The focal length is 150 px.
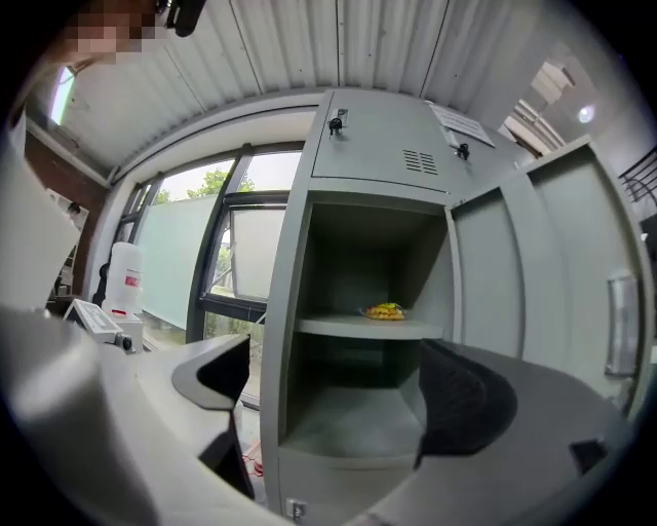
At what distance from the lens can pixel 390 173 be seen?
9.72 inches

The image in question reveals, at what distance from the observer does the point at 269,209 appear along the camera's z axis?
44.04 inches

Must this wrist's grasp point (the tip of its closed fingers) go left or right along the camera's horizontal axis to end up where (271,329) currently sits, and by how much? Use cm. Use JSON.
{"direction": "left", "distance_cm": 7.4}

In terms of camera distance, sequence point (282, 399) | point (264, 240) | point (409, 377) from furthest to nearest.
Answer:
point (264, 240), point (409, 377), point (282, 399)

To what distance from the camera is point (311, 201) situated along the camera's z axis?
260mm

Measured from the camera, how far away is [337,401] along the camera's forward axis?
0.30m

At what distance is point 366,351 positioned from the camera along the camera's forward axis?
1.799ft

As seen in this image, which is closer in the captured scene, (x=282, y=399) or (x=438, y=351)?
(x=438, y=351)

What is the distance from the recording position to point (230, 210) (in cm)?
113.5

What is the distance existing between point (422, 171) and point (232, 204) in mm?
1332

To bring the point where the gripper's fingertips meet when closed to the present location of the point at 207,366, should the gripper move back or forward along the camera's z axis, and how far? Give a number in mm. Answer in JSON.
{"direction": "back", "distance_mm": 57}

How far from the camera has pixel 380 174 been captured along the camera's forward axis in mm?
247

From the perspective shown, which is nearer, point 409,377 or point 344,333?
point 344,333

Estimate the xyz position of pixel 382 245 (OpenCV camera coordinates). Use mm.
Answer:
(174, -62, 512)

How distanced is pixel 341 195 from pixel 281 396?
324mm

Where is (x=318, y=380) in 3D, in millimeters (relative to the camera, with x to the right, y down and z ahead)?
(-39, 360, 408)

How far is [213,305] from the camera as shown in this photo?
2.976 feet

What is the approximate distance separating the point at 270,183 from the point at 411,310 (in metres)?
1.37

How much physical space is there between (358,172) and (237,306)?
1019mm

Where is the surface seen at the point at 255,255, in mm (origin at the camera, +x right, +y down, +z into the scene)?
(-551, -57, 1048)

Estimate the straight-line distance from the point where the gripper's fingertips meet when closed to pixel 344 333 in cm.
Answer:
14.8

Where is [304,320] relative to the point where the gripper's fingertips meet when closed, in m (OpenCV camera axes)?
(-0.038, 0.042, 0.140)

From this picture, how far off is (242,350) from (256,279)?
103.2 centimetres

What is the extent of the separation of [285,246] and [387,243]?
372mm

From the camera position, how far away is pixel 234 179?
3.800 feet

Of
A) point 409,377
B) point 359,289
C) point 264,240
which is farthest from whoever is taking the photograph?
point 264,240

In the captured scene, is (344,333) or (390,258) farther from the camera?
(390,258)
